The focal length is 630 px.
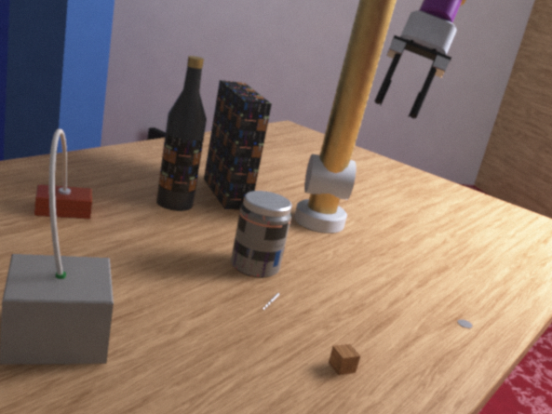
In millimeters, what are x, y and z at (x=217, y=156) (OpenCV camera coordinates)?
(-128, -109, 1372)

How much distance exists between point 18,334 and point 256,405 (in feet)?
0.969

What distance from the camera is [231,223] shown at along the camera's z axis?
1257mm

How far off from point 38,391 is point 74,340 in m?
0.069

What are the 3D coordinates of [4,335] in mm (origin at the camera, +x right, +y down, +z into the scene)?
(-317, 150, 730)

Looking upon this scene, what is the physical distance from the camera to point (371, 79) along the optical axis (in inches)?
46.67

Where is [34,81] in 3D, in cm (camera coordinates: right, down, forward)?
(-84.1, -43.9, 218.1)

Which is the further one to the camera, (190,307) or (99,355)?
(190,307)

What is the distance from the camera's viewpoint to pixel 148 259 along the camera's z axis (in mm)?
1057

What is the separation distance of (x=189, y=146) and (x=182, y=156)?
0.024 metres

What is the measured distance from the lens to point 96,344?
2.525ft

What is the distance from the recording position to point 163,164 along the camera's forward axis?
1242 millimetres

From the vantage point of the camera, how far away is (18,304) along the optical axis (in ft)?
2.360

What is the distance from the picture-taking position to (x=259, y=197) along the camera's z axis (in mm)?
1059

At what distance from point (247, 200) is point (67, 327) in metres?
0.386

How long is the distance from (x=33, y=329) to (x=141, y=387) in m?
0.145

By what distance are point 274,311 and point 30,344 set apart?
374 millimetres

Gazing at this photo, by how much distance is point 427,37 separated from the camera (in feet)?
2.964

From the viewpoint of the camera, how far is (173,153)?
1218 mm
